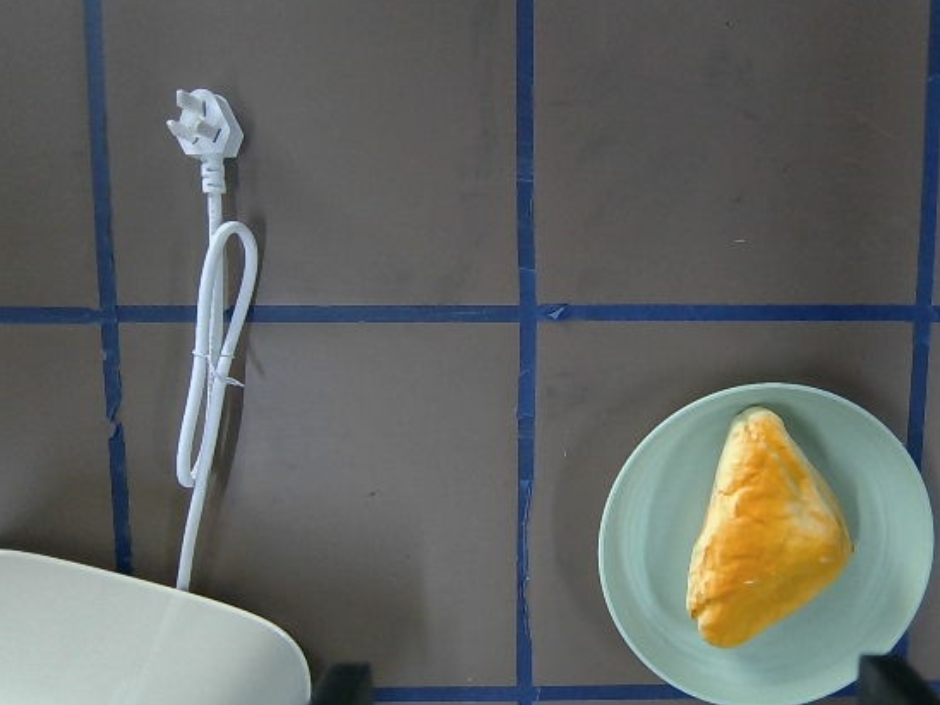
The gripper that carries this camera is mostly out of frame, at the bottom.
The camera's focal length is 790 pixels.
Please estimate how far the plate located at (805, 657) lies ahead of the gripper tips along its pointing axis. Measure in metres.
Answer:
0.315 metres
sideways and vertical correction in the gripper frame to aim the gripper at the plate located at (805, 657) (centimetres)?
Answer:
14.3 centimetres right, then 13.7 centimetres down
